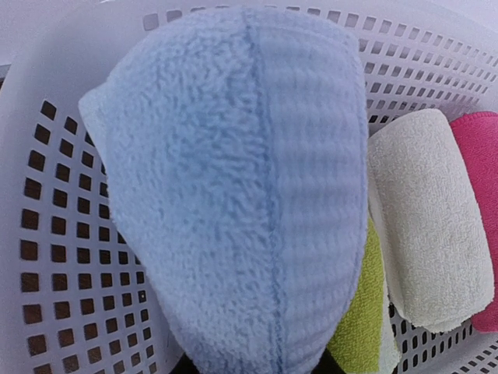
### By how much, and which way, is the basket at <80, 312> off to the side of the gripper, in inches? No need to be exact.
Left by 3 in

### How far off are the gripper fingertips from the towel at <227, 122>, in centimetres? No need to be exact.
8 cm

